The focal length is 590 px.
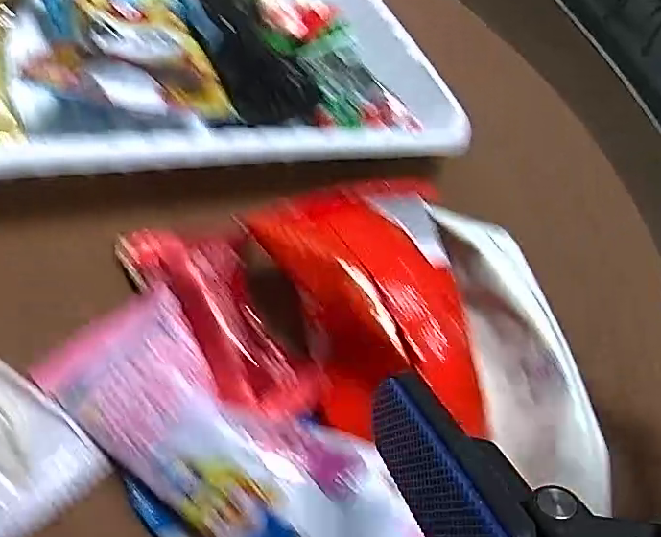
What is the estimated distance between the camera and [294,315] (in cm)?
21.6

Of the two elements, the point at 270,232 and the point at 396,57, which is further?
the point at 396,57

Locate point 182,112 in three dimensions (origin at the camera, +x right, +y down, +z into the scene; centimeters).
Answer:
(-5.6, -6.1, 22.0)

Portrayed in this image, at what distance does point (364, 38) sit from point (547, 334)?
200 mm

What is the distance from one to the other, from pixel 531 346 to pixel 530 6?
6.951ft

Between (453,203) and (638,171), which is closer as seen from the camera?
(453,203)

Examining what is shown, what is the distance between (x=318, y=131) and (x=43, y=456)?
16.0cm

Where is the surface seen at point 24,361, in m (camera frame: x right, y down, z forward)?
(-0.096, 0.032, 0.170)

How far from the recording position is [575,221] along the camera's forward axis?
1.201 feet

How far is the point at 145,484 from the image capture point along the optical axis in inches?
6.42

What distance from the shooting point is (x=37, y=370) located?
171 millimetres

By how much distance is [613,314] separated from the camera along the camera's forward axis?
0.34 m

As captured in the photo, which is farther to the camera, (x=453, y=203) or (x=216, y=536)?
(x=453, y=203)

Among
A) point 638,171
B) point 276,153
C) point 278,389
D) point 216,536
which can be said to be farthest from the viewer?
point 638,171

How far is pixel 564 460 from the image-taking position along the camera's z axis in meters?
0.23

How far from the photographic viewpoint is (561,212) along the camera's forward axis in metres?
0.36

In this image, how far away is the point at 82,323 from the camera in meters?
0.19

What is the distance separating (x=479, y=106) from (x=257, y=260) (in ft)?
0.74

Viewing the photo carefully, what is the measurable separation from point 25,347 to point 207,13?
0.589ft

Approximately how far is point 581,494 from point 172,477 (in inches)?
6.57

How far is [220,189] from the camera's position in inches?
9.51

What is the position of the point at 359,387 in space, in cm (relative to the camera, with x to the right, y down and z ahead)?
(1.1, 4.1, 20.5)

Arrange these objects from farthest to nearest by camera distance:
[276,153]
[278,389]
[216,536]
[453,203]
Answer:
[453,203]
[276,153]
[278,389]
[216,536]
